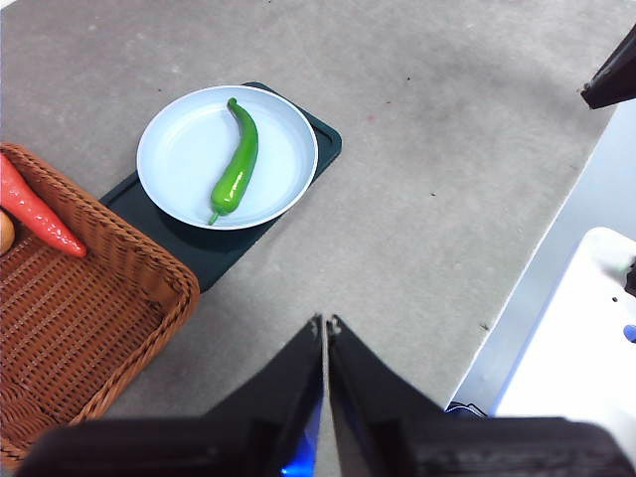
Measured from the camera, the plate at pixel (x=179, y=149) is 54 cm away.
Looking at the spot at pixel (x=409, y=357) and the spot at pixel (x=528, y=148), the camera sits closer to the spot at pixel (x=409, y=357).
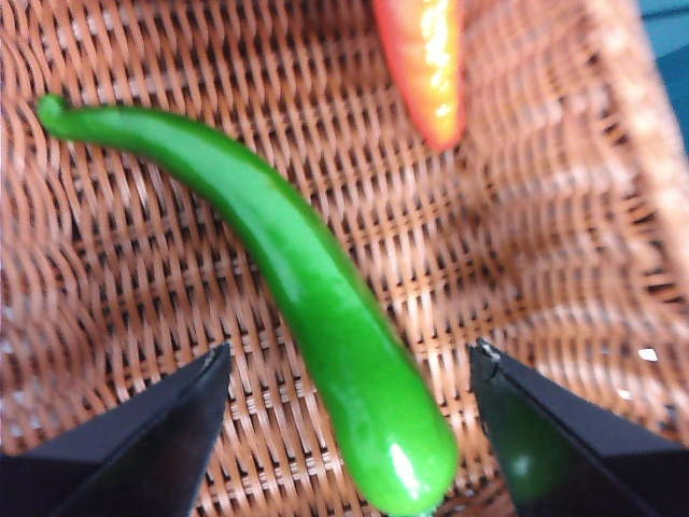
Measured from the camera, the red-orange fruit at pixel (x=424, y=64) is 15 cm away.
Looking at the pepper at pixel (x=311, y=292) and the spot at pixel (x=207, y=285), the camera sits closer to the pepper at pixel (x=311, y=292).
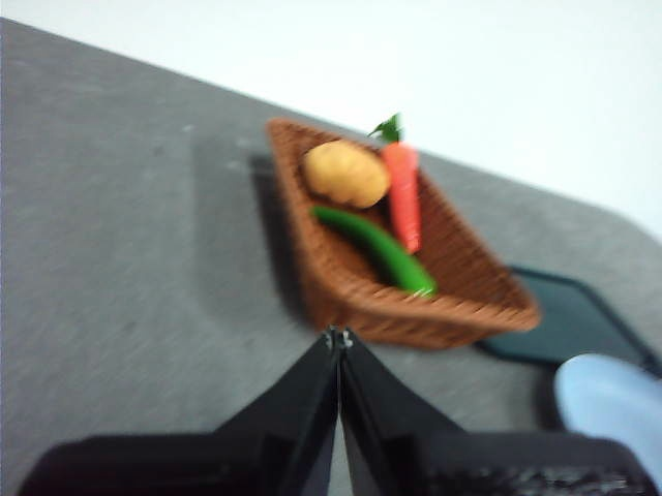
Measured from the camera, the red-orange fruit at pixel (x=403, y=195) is 49 cm away.
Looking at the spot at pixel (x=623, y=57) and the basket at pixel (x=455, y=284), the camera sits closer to the basket at pixel (x=455, y=284).
